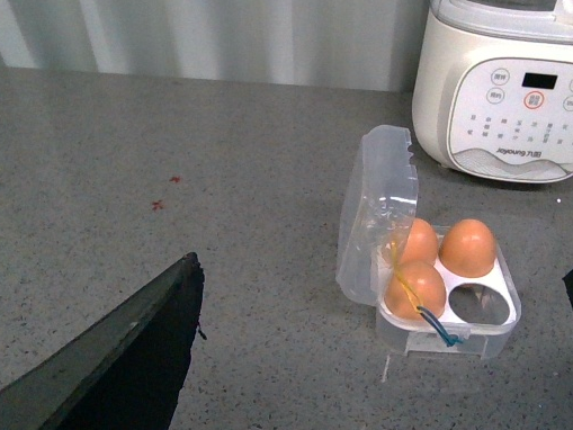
- Swiping the orange-brown egg near (x=469, y=242) toward the gripper: right or left, from the camera's view?
A) right
B) left
- B
- A person stands in front of the camera, facing it. Which of their hands, left or right, is farther from the orange-brown egg near (x=469, y=242)?
A) left
B) right
- B
